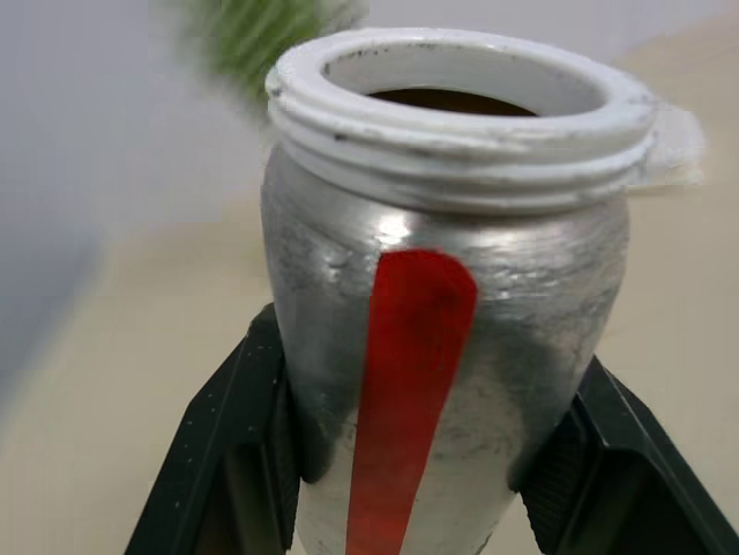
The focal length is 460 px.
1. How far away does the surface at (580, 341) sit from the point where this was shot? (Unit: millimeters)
Around 56 millimeters.
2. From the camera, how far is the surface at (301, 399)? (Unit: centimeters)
That's 6.4 centimeters.
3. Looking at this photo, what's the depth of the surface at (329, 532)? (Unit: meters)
The camera is 0.078 meters from the surface at (329, 532).
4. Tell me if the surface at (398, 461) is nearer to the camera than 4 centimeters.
no
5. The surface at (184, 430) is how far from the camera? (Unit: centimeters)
It's roughly 6.0 centimeters from the lens.
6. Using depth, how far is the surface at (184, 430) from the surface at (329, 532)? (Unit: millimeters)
Somewhere around 34 millimeters.
